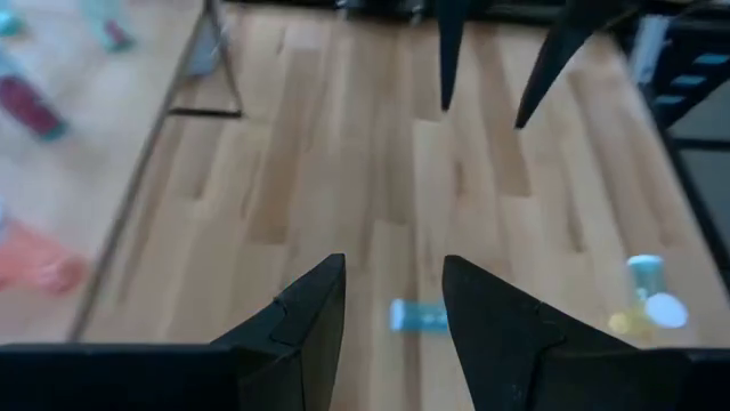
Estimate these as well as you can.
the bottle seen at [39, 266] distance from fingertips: 20.1 centimetres
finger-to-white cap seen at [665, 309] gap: 30.3 centimetres
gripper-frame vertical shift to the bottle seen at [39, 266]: down 3.9 centimetres
